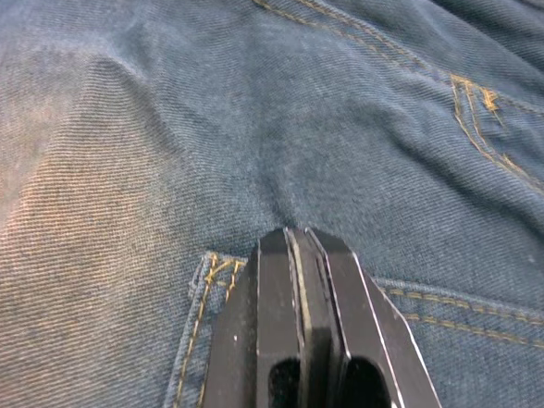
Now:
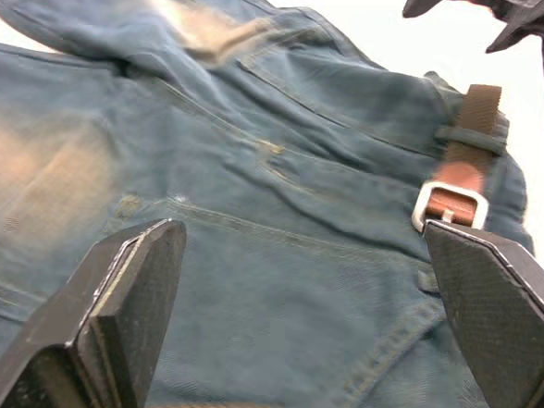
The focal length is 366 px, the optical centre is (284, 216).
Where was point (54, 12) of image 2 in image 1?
out of view
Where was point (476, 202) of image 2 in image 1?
out of view
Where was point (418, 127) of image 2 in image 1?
out of view
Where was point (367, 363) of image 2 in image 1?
out of view
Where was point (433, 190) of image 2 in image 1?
out of view
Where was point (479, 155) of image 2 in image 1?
out of view
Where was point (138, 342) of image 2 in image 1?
on the gripper
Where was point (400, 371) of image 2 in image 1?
out of view
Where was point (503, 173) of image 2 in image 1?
out of view
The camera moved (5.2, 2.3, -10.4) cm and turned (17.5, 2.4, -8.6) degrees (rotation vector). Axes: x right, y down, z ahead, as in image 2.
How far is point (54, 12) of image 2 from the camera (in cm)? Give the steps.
In image 1: out of view, so can't triangulate
Depth ≈ 35.0 cm
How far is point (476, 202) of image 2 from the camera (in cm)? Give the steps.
In image 1: out of view, so can't triangulate
Depth ≈ 28.3 cm
